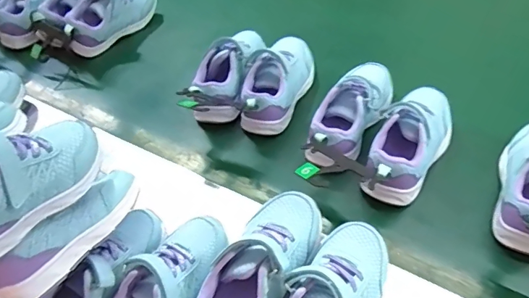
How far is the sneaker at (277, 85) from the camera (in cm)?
61.2
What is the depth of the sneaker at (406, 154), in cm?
52.8
